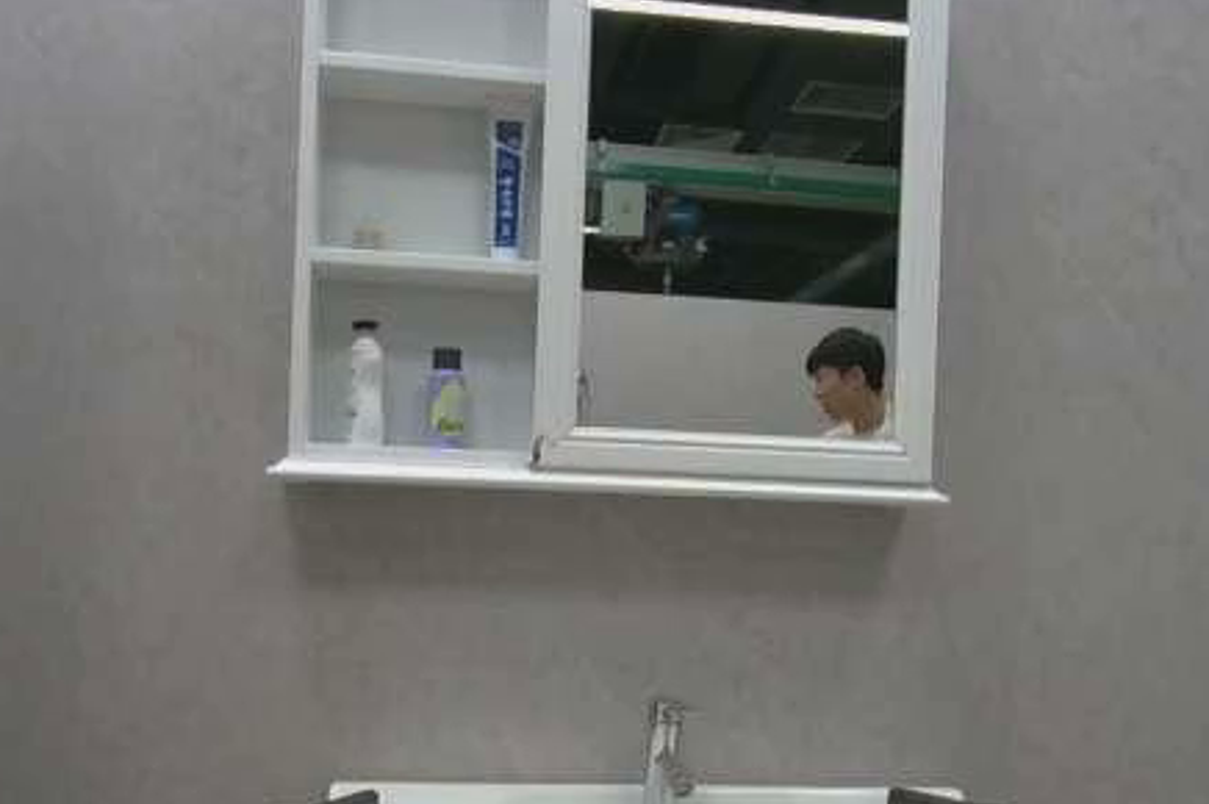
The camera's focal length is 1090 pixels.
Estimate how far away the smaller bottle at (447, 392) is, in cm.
127.5
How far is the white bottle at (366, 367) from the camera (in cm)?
126.6
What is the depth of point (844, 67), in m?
1.283
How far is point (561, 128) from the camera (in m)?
1.230
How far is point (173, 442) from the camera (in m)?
1.299
